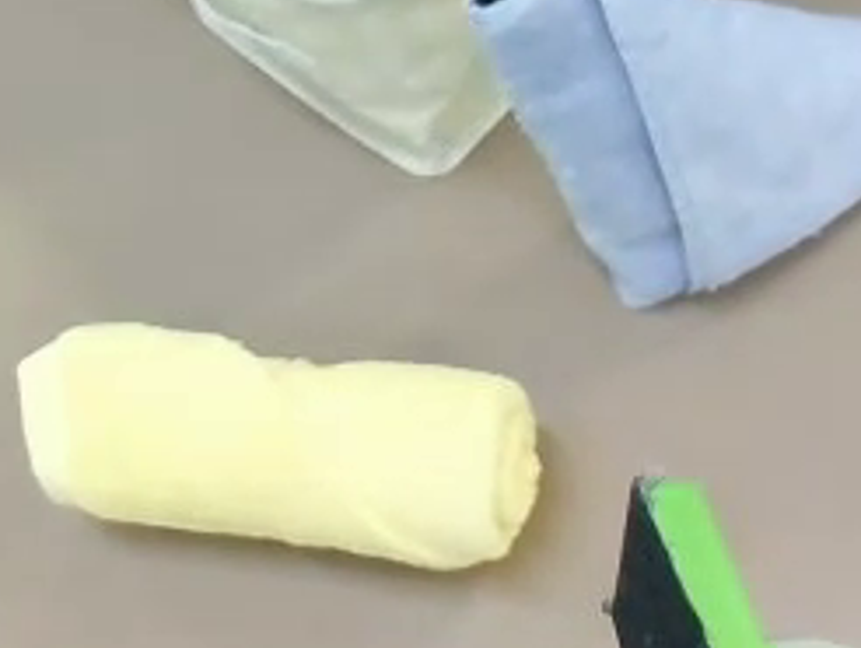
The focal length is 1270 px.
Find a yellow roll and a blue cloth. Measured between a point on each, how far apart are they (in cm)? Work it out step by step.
Yellow roll: at (404, 464), depth ≈ 49.2 cm
Blue cloth: at (708, 124), depth ≈ 48.1 cm
Gap across the image ≈ 18.1 cm
Depth gap = 49.2 - 48.1 = 1.1 cm
Total distance = √(gap across the image² + depth gap²) = √(18.1² + 1.1²) = 18.1 cm
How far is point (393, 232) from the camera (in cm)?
63.0
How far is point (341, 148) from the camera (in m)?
0.667
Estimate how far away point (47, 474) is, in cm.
56.5
